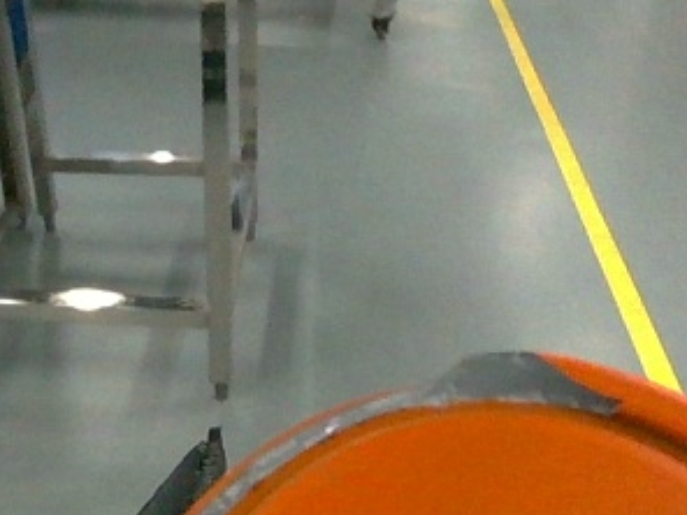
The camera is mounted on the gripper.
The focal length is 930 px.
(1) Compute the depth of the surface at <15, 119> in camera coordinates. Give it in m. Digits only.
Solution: 1.955
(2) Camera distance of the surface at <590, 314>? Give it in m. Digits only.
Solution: 1.959
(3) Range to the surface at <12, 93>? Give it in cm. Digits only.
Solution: 191.8
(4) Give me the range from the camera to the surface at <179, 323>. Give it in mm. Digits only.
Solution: 1554
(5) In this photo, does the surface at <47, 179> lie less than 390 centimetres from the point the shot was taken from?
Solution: Yes
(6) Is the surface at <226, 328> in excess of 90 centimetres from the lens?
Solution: Yes
